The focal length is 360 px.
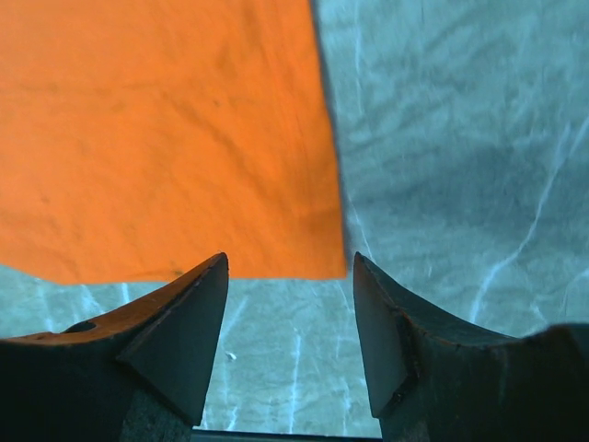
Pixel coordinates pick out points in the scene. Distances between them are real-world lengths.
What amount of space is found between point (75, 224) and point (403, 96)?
0.216m

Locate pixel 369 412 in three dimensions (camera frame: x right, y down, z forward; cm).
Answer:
(4.3, 12.3, 22.9)

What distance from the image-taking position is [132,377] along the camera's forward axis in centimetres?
6.8

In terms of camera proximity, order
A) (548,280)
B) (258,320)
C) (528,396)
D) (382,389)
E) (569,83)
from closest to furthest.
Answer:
(528,396) → (382,389) → (569,83) → (548,280) → (258,320)

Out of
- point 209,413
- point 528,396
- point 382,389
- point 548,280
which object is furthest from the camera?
point 209,413

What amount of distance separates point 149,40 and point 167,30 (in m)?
0.011

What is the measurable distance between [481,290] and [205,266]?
13.2 cm

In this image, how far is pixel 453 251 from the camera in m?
0.172

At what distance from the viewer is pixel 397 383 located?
0.257 feet

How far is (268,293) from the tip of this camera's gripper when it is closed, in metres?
0.071

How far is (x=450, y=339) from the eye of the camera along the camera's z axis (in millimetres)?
67

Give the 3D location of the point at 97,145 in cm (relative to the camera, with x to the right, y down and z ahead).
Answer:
(-11.6, -4.2, 20.5)

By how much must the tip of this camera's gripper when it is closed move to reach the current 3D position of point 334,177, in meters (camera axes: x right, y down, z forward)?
(0.021, -0.038, 0.024)

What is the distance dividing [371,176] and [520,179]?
0.062 meters

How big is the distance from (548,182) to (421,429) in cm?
12.5

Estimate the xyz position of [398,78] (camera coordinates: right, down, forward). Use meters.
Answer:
(0.040, -0.058, 0.149)

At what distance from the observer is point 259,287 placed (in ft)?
0.701

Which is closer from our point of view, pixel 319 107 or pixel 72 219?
pixel 319 107

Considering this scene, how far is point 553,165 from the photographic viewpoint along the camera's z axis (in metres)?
0.146

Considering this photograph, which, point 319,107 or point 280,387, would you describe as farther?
point 280,387

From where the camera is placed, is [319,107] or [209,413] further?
[209,413]

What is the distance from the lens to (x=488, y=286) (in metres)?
0.174

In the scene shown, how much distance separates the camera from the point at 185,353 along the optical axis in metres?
0.097

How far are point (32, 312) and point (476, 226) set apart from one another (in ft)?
1.088

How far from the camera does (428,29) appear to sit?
14.0cm

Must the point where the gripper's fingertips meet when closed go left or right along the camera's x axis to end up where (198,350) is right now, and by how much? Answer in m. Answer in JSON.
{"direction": "left", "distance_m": 0.026}

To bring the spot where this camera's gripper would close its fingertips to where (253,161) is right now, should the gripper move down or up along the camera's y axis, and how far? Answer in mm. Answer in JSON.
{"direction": "up", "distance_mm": 47}
